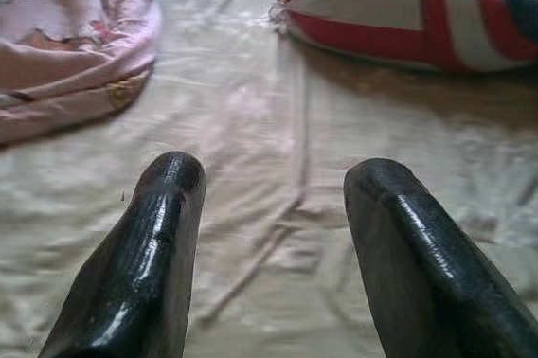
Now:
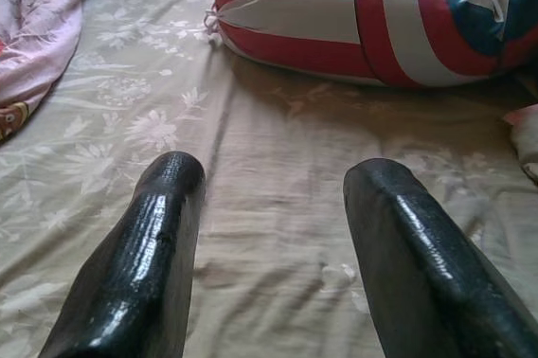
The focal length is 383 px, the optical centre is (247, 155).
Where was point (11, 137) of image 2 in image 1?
[129, 107]
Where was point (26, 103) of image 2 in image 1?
[139, 77]
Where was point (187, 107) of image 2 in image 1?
[271, 85]
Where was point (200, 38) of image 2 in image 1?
[266, 27]
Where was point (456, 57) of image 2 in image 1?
[507, 43]
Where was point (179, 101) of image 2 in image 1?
[263, 80]
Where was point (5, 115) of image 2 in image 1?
[125, 86]
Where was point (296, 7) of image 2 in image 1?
out of view
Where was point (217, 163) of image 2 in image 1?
[309, 131]
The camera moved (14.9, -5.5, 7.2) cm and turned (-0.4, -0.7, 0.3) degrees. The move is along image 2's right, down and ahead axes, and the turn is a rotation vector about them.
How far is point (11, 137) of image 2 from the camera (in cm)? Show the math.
In image 1: (129, 107)
Lens distortion: small
Without the rotation = (129, 107) rotated by (0.4, 0.7, -0.3) degrees = (134, 105)
Disparity in x = 134 - 11 = 123 px
Pixels from centre = 134 - 247 = -113 px
Depth = (focal length × move right - pixels from centre × move ahead) / disparity = (383 × 14.9 - (-113) × 7.2) / 123 = (5706.7 - (-813.6)) / 123 = 6520.3 / 123 = 53.0 cm
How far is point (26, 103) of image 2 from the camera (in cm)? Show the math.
In image 1: (139, 77)
Lens distortion: small
Without the rotation = (139, 77) rotated by (0.4, 0.7, -0.3) degrees = (143, 75)
Disparity in x = 143 - 26 = 117 px
Pixels from centre = 143 - 247 = -104 px
Depth = (focal length × move right - pixels from centre × move ahead) / disparity = (383 × 14.9 - (-104) × 7.2) / 117 = (5706.7 - (-748.8)) / 117 = 6455.5 / 117 = 55.2 cm
